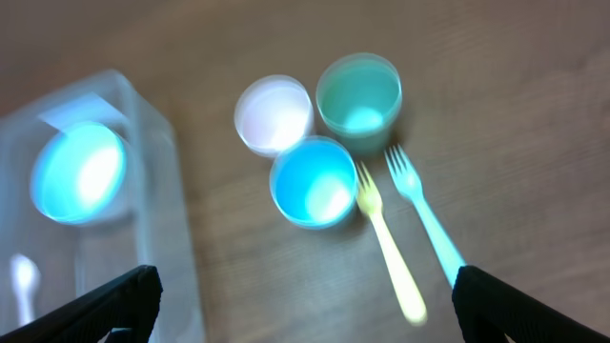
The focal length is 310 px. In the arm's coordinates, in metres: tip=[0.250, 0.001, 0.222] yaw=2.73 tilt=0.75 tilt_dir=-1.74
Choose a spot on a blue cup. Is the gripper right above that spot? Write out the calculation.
Blue cup: pixel (312, 179)
Going straight down, the gripper lands at: (353, 270)
Offset right in the image ~ -0.040 m
Offset up in the image ~ 0.093 m
Image right, in the arm's axes = (cos(yaw), sin(yaw)) = (cos(2.73), sin(2.73)) = (-0.916, 0.400)
Image up, in the arm's axes = (-sin(yaw), cos(yaw)) = (-0.400, -0.916)
Move = offset right * image right + offset up * image up = -0.040 * (-0.916, 0.400) + 0.093 * (-0.400, -0.916) = (-0.001, -0.101) m
Target = tip + move = (0.250, 0.001) + (-0.001, -0.101) = (0.249, -0.100) m
Length of the move = sqrt((-0.001)**2 + (-0.101)**2) = 0.101 m
Lined up (within 0.02 m)? 0.101 >= 0.02, so no
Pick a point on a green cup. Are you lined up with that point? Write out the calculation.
Green cup: pixel (358, 91)
Going straight down, the gripper lands at: (353, 270)
Offset right in the image ~ 0.015 m
Offset up in the image ~ 0.184 m
Image right, in the arm's axes = (cos(yaw), sin(yaw)) = (cos(2.73), sin(2.73)) = (-0.916, 0.400)
Image up, in the arm's axes = (-sin(yaw), cos(yaw)) = (-0.400, -0.916)
Move = offset right * image right + offset up * image up = 0.015 * (-0.916, 0.400) + 0.184 * (-0.400, -0.916) = (-0.087, -0.163) m
Target = tip + move = (0.250, 0.001) + (-0.087, -0.163) = (0.163, -0.162) m
Length of the move = sqrt((-0.087)**2 + (-0.163)**2) = 0.185 m
Lined up (within 0.02 m)? 0.185 >= 0.02, so no
